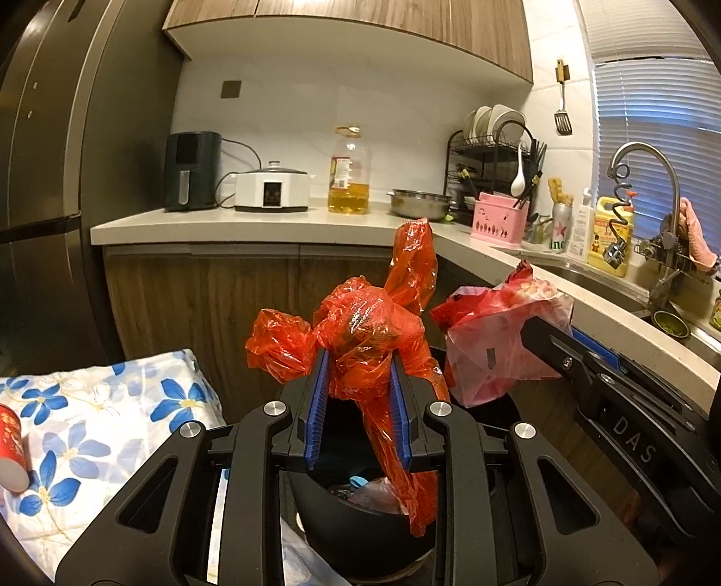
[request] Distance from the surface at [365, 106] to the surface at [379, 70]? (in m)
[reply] 0.212 metres
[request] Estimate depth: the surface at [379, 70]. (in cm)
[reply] 100.7 centimetres
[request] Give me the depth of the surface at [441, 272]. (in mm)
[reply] 711 millimetres
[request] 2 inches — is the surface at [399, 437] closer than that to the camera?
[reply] No
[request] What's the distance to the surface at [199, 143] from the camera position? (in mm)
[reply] 795 millimetres
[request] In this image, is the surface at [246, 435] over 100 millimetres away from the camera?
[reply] No
